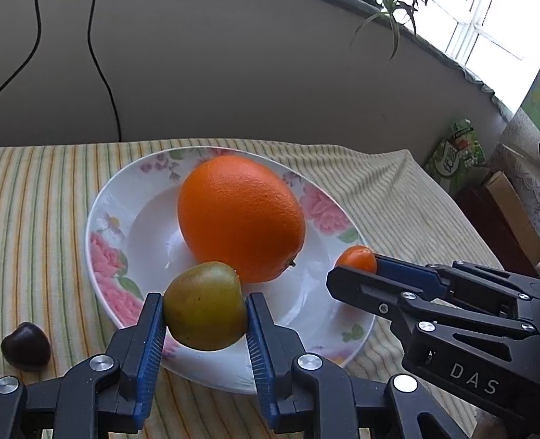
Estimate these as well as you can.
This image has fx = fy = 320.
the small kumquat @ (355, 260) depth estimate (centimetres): 17.2
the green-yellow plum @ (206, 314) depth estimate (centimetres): 10.1
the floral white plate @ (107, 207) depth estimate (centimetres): 16.4
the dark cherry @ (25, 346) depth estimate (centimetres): 10.4
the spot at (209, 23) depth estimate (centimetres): 34.3
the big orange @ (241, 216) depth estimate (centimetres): 15.4
